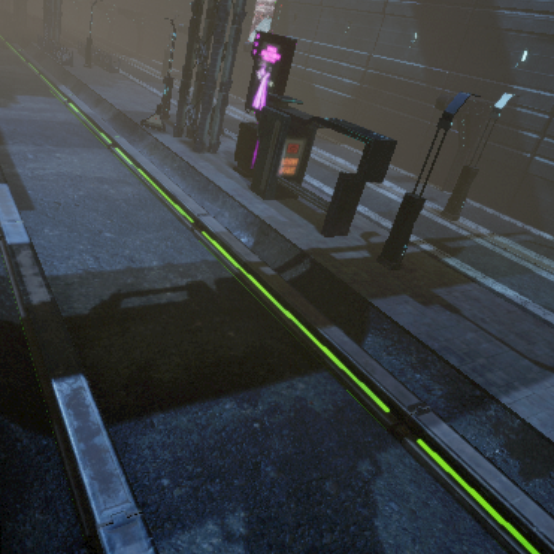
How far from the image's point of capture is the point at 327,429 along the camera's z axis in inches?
422

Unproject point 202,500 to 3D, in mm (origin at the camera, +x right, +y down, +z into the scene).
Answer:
(-1333, 3794, 8362)

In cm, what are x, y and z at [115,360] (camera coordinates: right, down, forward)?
(-372, 189, 1063)

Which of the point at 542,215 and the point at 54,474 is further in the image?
the point at 542,215

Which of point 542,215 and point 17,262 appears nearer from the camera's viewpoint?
point 17,262

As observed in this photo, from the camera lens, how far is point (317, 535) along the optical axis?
851 cm

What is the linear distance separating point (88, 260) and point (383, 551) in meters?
10.5

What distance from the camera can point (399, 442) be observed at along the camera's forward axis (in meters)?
11.0

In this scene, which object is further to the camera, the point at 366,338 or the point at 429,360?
the point at 366,338

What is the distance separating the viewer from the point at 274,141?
60.8ft

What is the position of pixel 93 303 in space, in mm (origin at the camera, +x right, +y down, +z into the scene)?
(-4914, 701, 12203)

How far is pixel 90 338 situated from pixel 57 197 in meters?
8.70

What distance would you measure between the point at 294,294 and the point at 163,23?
51561 millimetres

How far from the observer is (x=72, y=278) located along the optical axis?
12939 millimetres

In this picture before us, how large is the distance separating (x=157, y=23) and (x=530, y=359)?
185 ft

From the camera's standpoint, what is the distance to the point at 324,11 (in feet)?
111

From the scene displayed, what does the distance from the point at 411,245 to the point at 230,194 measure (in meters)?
7.13

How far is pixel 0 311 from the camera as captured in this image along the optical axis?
34.9ft

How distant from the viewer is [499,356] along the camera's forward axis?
43.2 ft

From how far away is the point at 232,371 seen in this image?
1147 cm

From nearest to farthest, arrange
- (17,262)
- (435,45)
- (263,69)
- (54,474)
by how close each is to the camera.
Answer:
1. (54,474)
2. (17,262)
3. (263,69)
4. (435,45)

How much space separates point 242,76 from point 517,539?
4071 centimetres

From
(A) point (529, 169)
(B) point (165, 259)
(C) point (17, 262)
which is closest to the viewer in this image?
(C) point (17, 262)
